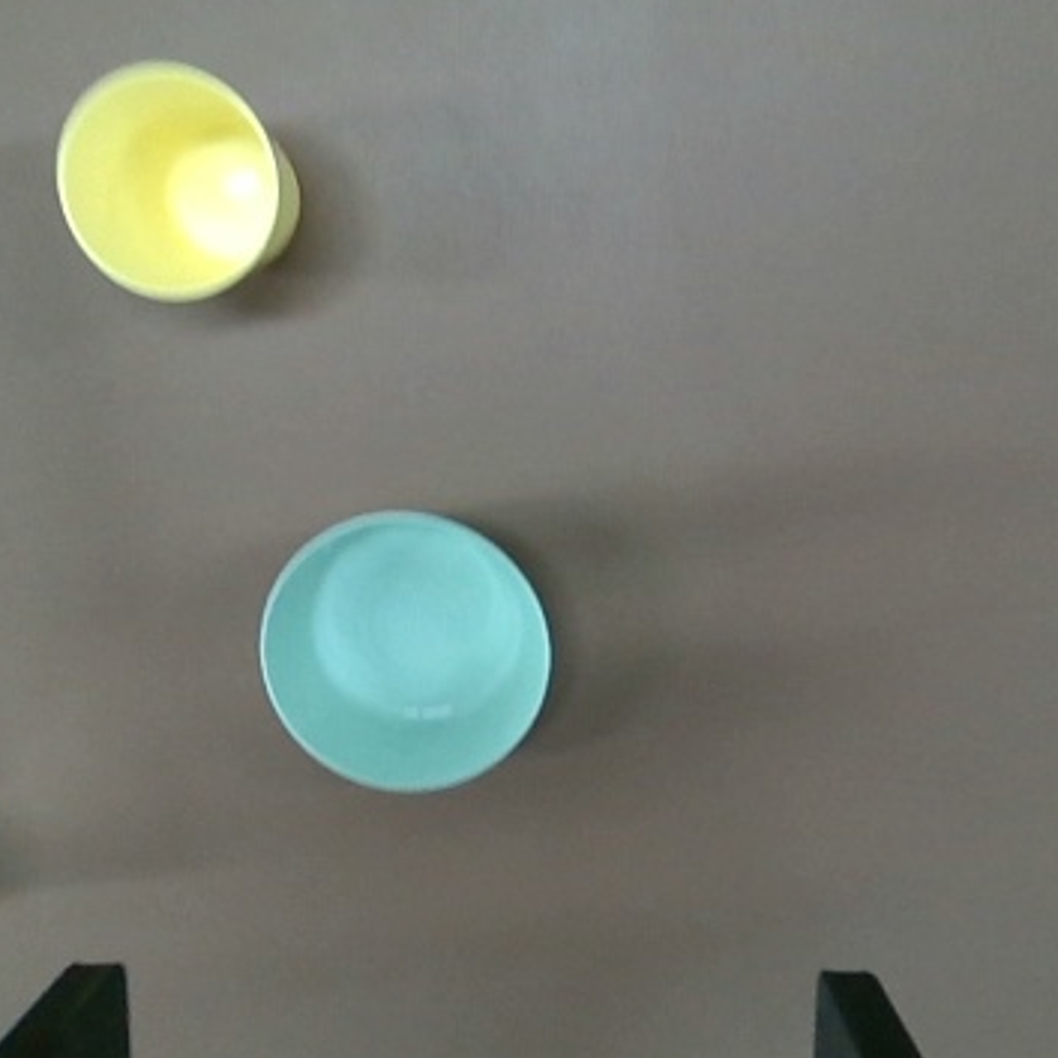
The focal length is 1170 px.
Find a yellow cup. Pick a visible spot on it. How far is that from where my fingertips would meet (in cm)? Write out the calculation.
Where the fingertips would meet: at (478, 988), depth ≈ 16.4 cm
Yellow cup: at (178, 193), depth ≈ 46.9 cm
Forward = object depth − fingertip depth = 46.9 − 16.4 = 30.5 cm
Right of the fingertips ≈ -14.1 cm
Down from the fingertips ≈ -20.7 cm
Distance = √(forward² + right² + down²) = √(30.5² + (-14.1)² + (-20.7)²) = 39.5 cm
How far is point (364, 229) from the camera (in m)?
0.484
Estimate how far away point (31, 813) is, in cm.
55.7
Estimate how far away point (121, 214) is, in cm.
44.6
